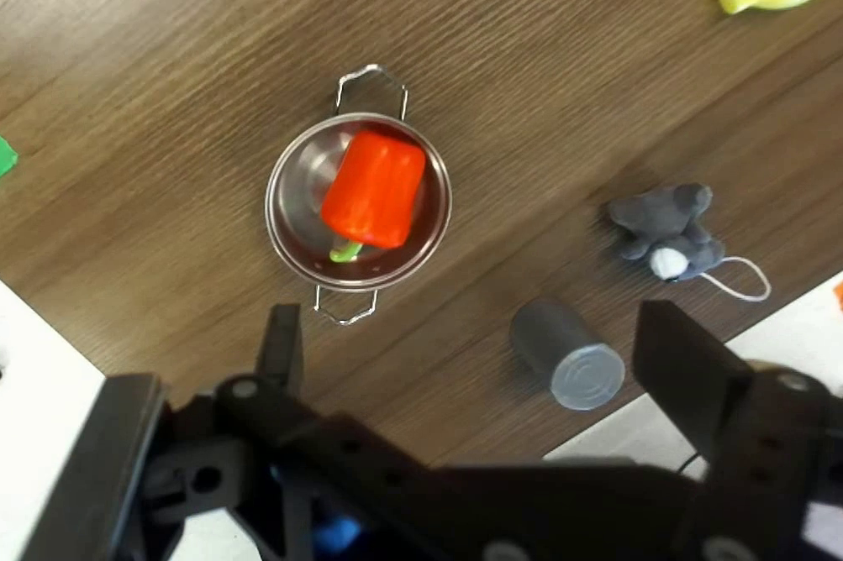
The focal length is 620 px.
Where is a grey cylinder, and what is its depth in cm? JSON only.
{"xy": [566, 354], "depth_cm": 33.7}
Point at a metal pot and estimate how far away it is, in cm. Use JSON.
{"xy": [302, 201], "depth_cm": 34.4}
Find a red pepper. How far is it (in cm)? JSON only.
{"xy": [374, 191], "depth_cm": 31.7}
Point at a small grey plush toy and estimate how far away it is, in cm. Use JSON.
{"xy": [663, 225], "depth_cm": 36.0}
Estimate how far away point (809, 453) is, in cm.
8.9
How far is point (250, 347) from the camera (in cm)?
38.1
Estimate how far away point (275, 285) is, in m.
0.367
